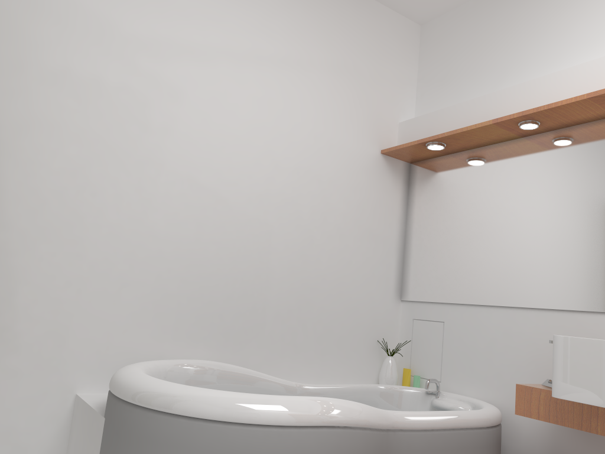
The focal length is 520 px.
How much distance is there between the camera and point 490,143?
2894 mm

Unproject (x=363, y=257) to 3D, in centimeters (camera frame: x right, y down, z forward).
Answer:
(36, 18, 312)

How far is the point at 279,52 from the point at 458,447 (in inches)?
84.1

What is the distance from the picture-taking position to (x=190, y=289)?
2482 millimetres

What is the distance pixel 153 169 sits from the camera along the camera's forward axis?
2.42 m

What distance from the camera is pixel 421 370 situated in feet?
10.0

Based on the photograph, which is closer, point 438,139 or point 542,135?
point 542,135

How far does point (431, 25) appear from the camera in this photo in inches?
137

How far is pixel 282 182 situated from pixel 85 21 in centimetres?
119

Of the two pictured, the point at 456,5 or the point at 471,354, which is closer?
the point at 471,354

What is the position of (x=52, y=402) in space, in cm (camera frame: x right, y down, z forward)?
(-101, 71, 211)

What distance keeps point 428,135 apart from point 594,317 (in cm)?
136

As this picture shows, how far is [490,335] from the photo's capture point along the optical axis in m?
2.72

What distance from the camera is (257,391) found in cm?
243

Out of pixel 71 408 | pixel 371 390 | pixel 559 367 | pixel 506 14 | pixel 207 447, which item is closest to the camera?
pixel 207 447

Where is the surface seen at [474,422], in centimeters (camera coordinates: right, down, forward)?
(72, 82, 219)

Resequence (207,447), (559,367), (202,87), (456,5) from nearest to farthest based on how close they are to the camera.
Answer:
(207,447), (559,367), (202,87), (456,5)

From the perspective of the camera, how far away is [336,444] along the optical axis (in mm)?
1624

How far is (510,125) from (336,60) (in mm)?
1085

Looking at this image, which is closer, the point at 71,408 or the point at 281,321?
the point at 71,408

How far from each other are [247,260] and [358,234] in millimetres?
766

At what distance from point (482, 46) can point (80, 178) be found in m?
2.35

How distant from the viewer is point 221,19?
8.79ft
